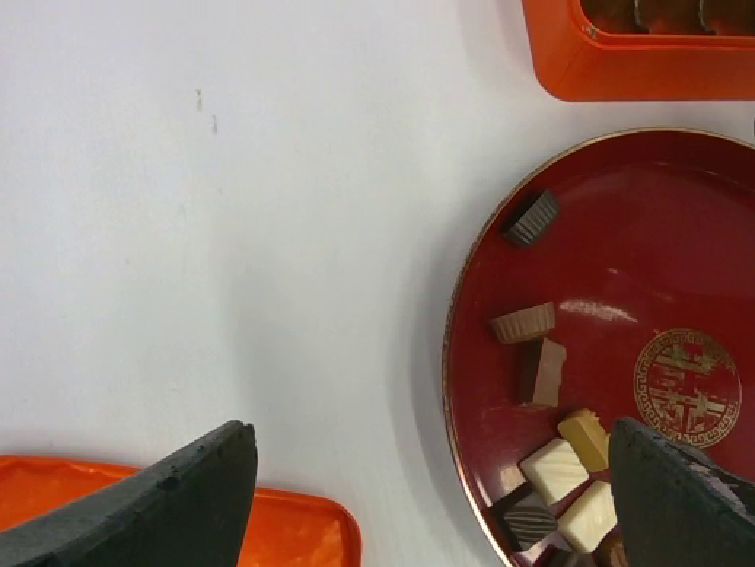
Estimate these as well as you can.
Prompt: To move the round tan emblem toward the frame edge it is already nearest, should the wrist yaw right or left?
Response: left

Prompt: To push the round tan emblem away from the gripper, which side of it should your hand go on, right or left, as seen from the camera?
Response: left

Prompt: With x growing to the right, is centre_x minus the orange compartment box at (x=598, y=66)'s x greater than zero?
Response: no

